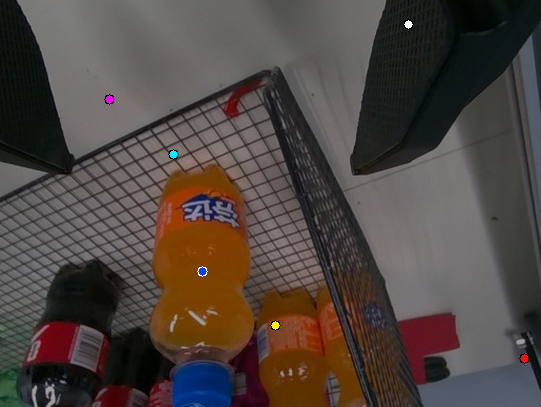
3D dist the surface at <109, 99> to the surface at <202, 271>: 131 mm.
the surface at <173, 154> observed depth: 304 mm.
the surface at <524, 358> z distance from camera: 551 mm.
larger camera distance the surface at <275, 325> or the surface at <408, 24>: The surface at <275, 325>.
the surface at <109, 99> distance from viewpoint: 270 mm.
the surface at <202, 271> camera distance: 243 mm.
